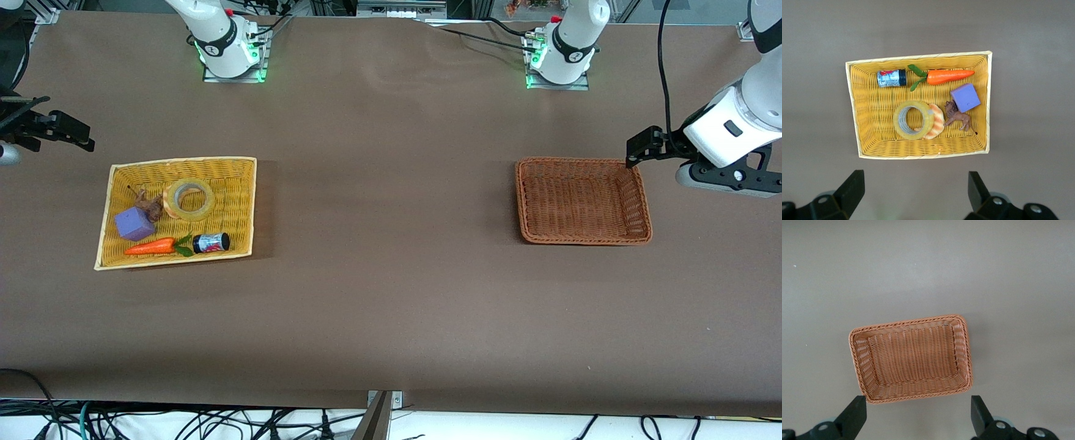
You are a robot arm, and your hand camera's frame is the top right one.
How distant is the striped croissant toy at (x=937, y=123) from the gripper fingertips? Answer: The distance separating the striped croissant toy at (x=937, y=123) from the fingertips is 36.8cm.
